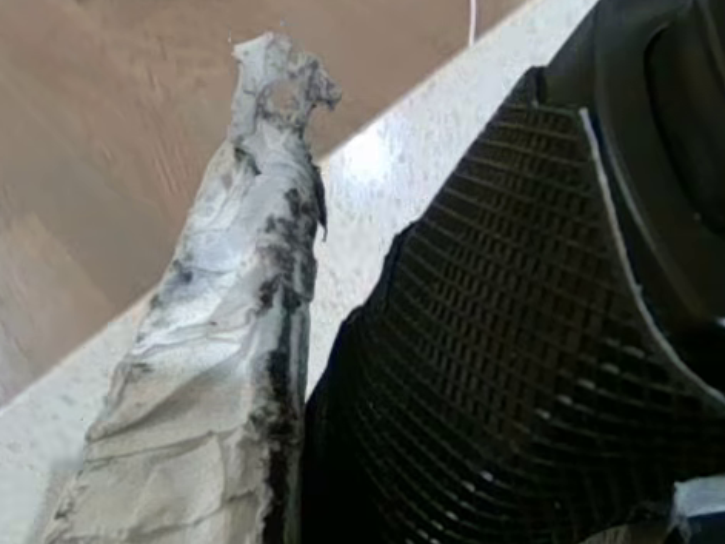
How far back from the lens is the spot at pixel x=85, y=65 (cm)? about 164.7 cm
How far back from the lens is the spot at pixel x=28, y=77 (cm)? about 164.1 cm
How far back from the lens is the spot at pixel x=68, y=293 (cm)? about 144.2 cm
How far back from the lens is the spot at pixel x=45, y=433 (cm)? about 41.0 cm
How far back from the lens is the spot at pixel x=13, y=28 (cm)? about 169.8 cm
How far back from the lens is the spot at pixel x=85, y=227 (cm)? about 149.5 cm
